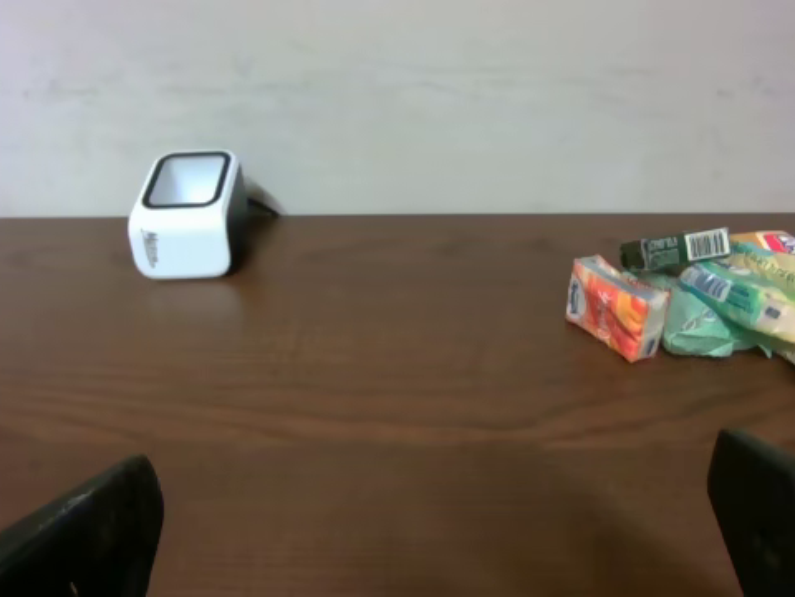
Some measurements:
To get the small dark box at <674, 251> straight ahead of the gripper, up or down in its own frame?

Shift down.

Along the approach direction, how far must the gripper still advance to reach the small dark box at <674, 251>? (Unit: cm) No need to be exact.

Something like 30 cm.

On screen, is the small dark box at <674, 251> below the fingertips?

No.

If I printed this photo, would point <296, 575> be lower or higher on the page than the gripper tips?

In the photo, point <296, 575> appears lower than the gripper tips.

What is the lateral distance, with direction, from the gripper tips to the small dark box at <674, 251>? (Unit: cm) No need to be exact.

It's 18 cm to the right.

